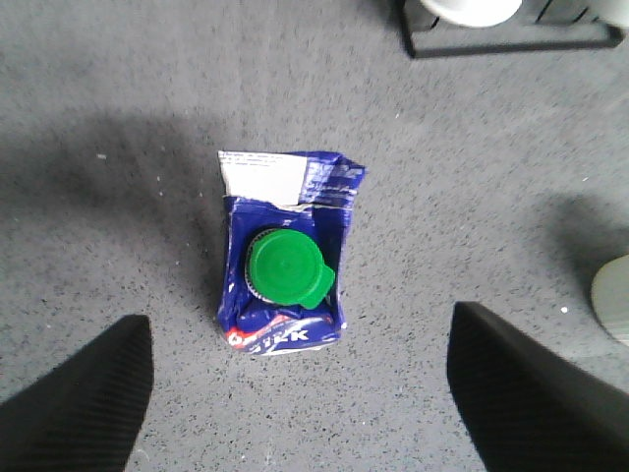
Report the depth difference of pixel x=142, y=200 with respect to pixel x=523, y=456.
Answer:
12.8 inches
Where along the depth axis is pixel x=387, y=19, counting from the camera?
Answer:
19.4 inches
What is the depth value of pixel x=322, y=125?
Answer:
17.6 inches
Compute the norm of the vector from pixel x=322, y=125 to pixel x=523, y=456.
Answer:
15.3 inches
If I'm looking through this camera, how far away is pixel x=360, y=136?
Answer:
17.6 inches
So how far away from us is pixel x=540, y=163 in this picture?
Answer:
18.1 inches
